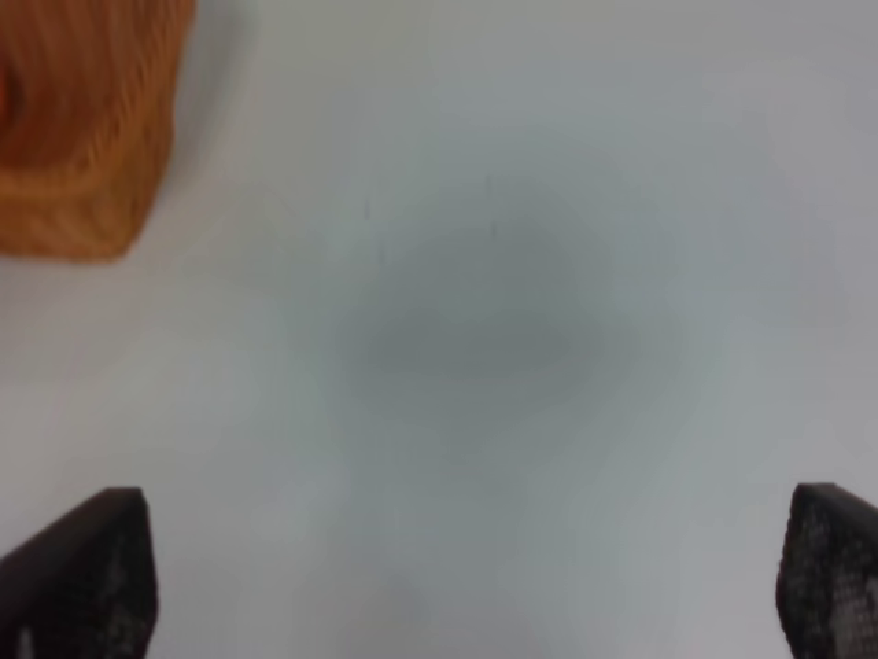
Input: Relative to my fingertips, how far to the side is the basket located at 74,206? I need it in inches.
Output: left by 7.4
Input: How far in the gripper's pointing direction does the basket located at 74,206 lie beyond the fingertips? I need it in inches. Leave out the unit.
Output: 12.6
